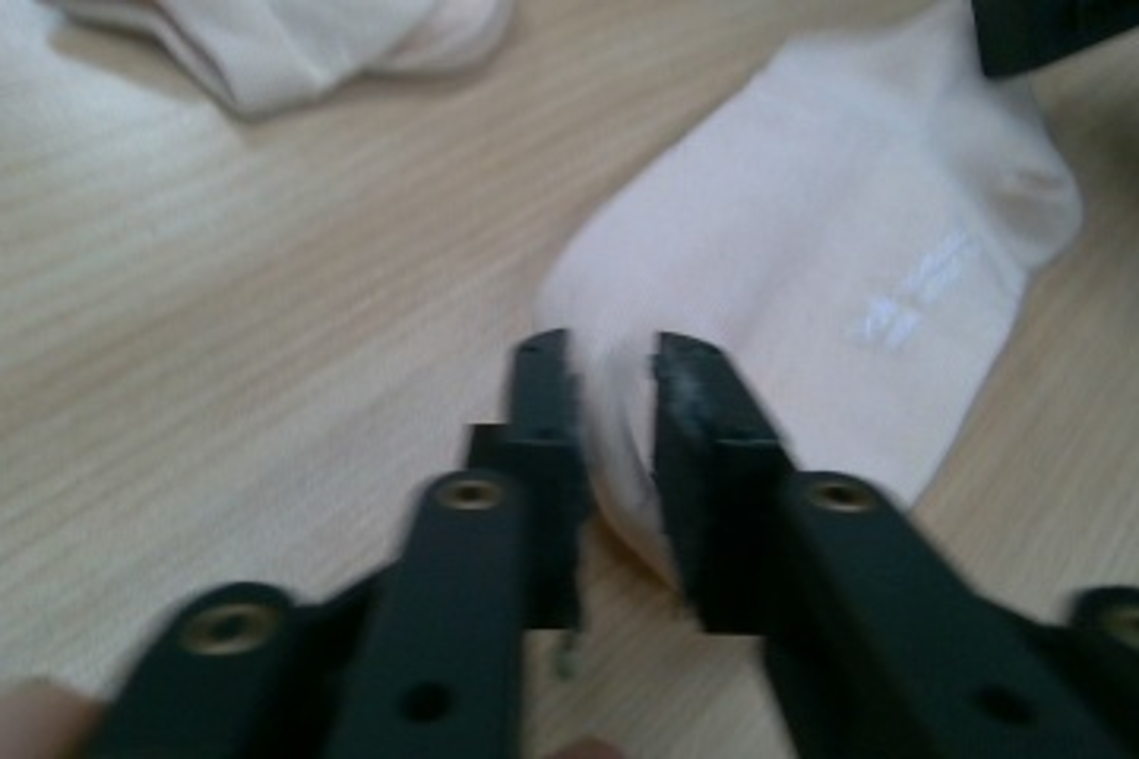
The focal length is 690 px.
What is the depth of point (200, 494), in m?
0.11
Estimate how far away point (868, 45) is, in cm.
19.4
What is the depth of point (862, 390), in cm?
14.2
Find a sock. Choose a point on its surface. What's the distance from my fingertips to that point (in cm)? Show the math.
Where the fingertips would meet: pixel (602, 425), depth ≈ 11.4 cm
Sock: pixel (830, 241), depth ≈ 16.6 cm
Ahead = object depth − fingertip depth = 16.6 − 11.4 = 5.2 cm
Right of the fingertips ≈ 6.0 cm
Down from the fingertips ≈ -4.1 cm
Distance = √(ahead² + right² + down²) = √(5.2² + 6.0² + (-4.1)²) = 8.9 cm
